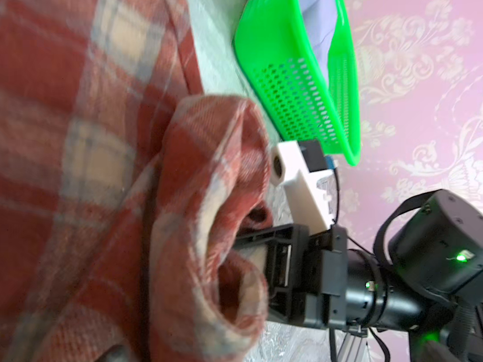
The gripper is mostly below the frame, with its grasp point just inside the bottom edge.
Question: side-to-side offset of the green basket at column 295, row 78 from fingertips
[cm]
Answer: I'd say 2.3cm right.

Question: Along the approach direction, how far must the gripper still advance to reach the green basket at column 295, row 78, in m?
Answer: Approximately 0.297m.

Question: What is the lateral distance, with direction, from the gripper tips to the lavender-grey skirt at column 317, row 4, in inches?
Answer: Probably 2.2in right.

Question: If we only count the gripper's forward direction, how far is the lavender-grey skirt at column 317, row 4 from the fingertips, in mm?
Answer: Still 381mm.

